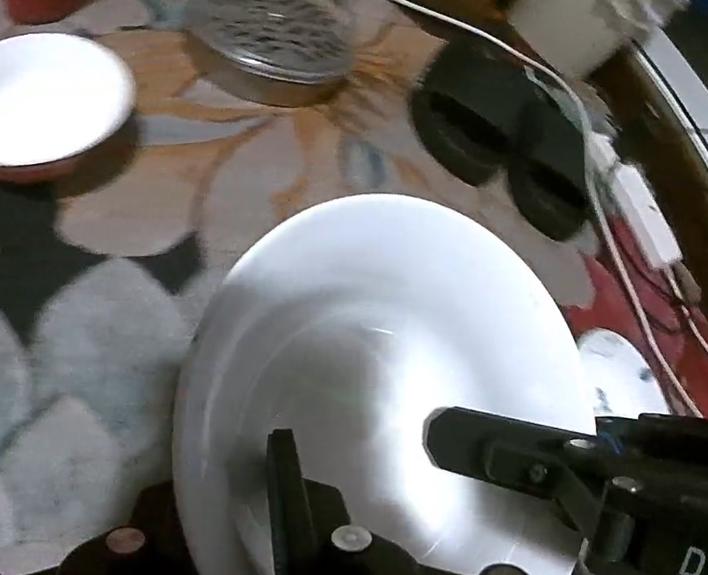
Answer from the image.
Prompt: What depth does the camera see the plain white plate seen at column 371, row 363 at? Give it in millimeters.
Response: That's 140 mm.

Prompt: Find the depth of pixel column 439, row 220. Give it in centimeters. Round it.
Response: Pixel column 439, row 220 sits about 12 cm away.

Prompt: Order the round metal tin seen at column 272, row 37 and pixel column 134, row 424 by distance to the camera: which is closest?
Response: pixel column 134, row 424

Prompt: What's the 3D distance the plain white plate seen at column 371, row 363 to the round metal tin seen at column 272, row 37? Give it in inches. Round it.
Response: Best guess: 11 in.

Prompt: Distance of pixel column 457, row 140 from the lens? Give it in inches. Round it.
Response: It's about 17 in away.

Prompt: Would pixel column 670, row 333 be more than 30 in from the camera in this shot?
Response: No

